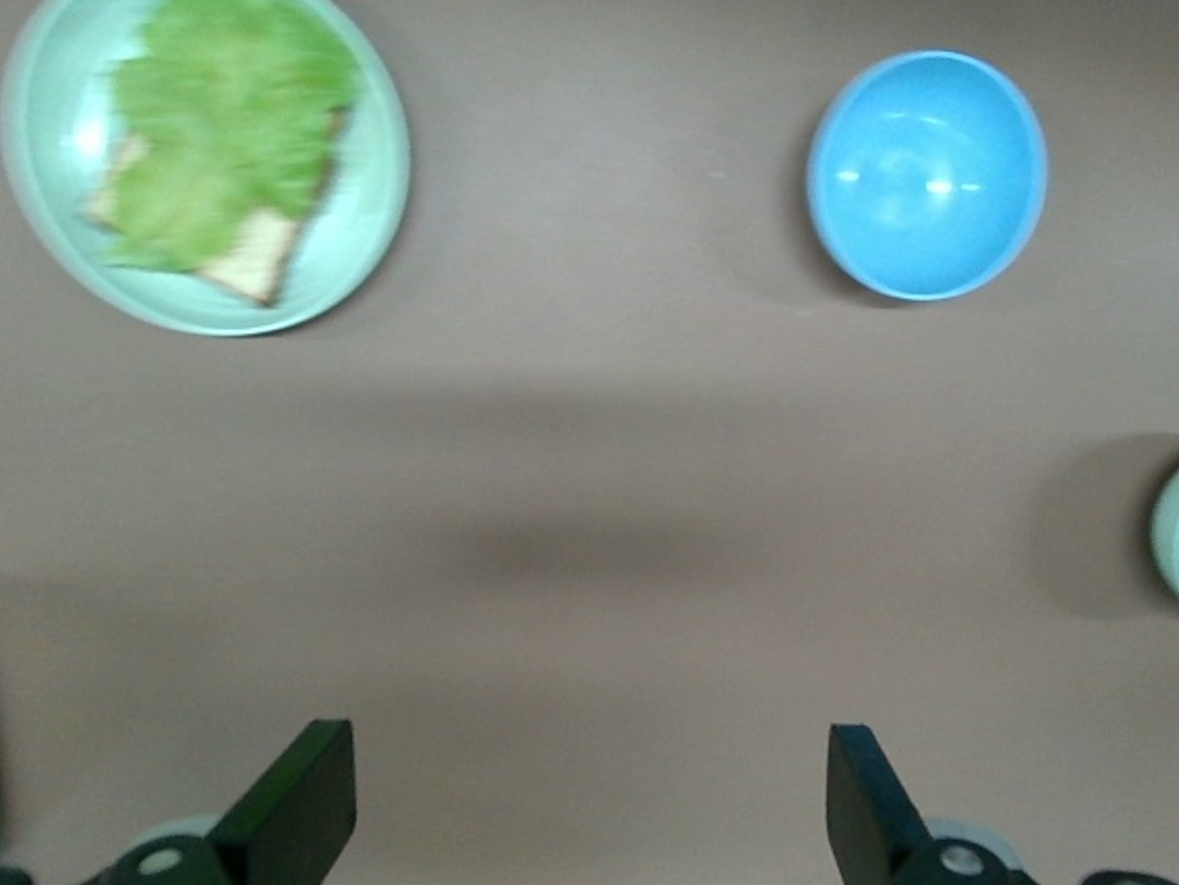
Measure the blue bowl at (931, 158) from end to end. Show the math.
Physical size ≈ 13.8 cm
Edges: (927, 52), (927, 299)
Apparent size = 299 − 52 = 247 px
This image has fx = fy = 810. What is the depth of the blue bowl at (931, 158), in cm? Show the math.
Distance from the camera = focal length × physical size / apparent size = 810 × 13.8 / 247 = 45.3 cm
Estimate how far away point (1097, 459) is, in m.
0.55
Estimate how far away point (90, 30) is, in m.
0.42
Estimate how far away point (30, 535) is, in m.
0.48
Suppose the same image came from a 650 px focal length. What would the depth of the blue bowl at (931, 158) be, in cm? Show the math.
Distance from the camera = focal length × physical size / apparent size = 650 × 13.8 / 247 = 36.3 cm
